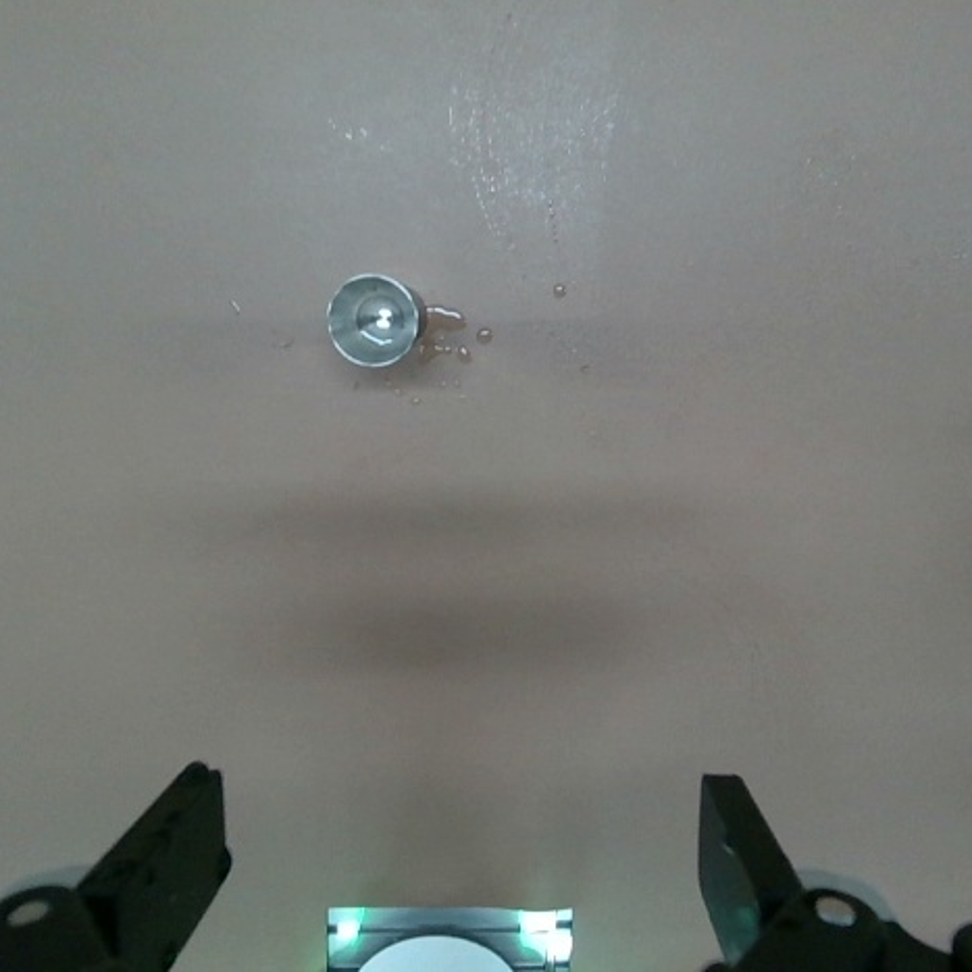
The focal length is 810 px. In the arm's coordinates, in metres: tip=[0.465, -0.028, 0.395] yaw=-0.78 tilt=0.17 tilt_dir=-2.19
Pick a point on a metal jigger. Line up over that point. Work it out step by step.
Metal jigger: at (373, 321)
Going straight down, the gripper lands at: (485, 423)
Gap right in the image ≈ -0.056 m
Gap up in the image ≈ 0.077 m
Image right, in the arm's axes = (cos(yaw), sin(yaw)) = (cos(-0.78), sin(-0.78)) = (0.711, -0.703)
Image up, in the arm's axes = (-sin(yaw), cos(yaw)) = (0.703, 0.711)
Move = gap right · image right + gap up · image up = -0.056 · (0.711, -0.703) + 0.077 · (0.703, 0.711) = (0.014, 0.094) m
New position = tip + move = (0.465, -0.028) + (0.014, 0.094) = (0.479, 0.066) m
Distance to move = √(0.014² + 0.094²) = 0.095 m
Lined up already (within 0.02 m)? 0.095 ≥ 0.02, so no
